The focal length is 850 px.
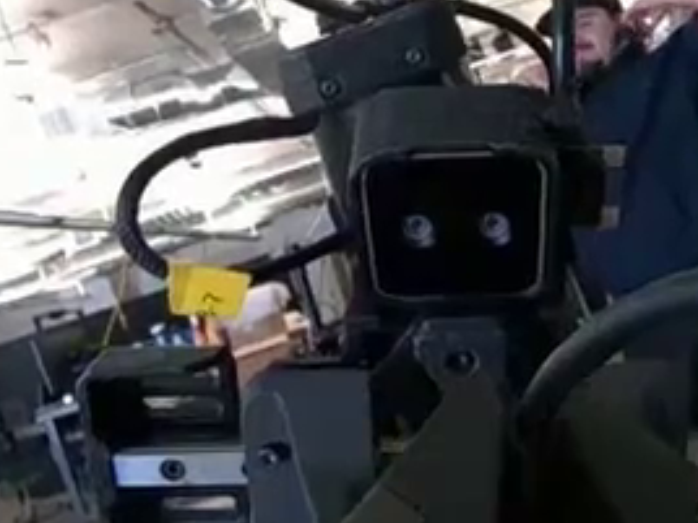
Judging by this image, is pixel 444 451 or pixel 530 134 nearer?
pixel 444 451

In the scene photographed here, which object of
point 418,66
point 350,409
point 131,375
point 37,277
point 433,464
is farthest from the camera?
point 37,277

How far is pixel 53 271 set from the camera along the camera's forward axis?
17.343 ft

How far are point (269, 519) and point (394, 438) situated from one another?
3.4cm

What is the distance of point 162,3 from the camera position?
4271mm

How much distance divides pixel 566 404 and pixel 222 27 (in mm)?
4676

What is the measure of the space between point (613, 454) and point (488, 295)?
0.422ft

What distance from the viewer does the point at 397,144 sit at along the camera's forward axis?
192 millimetres

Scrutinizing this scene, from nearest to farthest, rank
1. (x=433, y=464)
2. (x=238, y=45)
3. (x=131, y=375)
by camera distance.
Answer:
(x=433, y=464) → (x=131, y=375) → (x=238, y=45)

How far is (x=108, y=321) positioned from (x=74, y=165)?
93.7 centimetres

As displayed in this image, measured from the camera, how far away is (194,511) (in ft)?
0.722

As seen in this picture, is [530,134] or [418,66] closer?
[530,134]

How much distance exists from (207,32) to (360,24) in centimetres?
453.2

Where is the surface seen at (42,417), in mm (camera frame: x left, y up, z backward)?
(1656, -859, -4845)

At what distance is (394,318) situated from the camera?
209 mm

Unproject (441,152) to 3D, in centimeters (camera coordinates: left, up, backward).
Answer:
(-2.1, 2.5, -19.0)

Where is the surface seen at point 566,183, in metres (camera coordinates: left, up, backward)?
(-0.051, 0.018, -0.195)

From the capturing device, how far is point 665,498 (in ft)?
0.227

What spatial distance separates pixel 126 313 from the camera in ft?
17.256

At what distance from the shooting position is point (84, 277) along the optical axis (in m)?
5.324

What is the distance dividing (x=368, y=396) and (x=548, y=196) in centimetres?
6.2

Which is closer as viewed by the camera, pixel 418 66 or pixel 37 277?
pixel 418 66

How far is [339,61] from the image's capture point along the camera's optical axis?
24.7 cm
